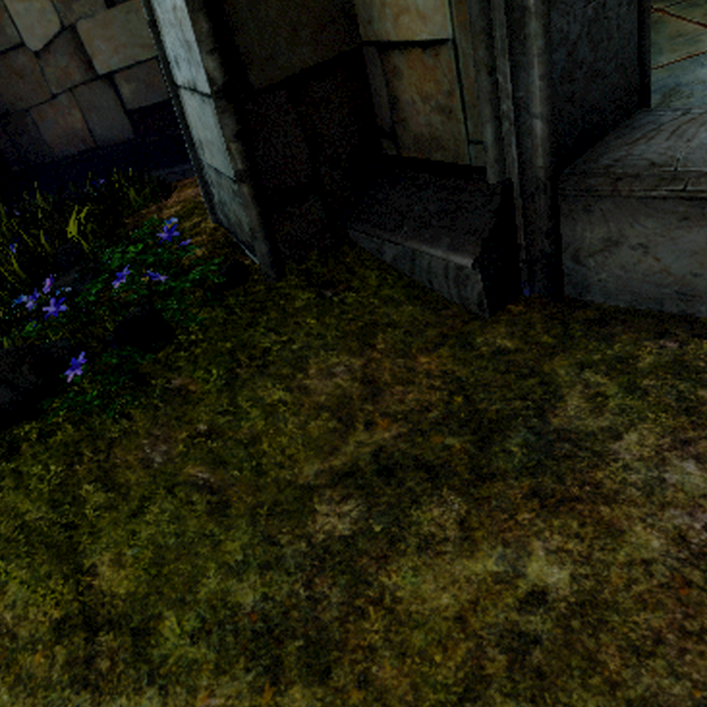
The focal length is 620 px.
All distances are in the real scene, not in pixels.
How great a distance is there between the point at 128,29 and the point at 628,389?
439 cm

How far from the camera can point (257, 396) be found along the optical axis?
2.43 meters

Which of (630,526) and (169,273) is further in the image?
(169,273)

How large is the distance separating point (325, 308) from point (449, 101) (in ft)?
3.31

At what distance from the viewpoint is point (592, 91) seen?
246 cm

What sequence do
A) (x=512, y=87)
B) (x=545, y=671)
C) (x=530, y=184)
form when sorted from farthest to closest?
(x=530, y=184) > (x=512, y=87) > (x=545, y=671)

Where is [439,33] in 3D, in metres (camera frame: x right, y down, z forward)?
(0.33, -1.25, 2.50)

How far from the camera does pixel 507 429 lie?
2.14m

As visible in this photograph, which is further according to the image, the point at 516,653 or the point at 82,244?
the point at 82,244

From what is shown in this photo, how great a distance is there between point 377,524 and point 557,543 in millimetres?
527

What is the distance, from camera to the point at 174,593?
1802 mm

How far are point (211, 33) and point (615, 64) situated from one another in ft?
5.18

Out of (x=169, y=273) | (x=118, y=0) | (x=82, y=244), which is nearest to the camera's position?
(x=169, y=273)

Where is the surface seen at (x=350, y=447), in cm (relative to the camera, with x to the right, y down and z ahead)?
(-2, 34, 220)

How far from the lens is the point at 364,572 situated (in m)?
1.79

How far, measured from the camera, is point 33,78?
16.6ft

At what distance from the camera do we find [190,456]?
7.30 feet

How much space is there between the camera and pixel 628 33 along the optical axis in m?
2.52

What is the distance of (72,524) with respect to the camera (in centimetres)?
206

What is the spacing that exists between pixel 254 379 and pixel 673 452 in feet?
4.96

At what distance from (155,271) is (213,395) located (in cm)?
104

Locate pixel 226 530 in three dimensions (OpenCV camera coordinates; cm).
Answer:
(-42, 58, 197)

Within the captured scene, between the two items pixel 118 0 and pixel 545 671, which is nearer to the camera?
pixel 545 671
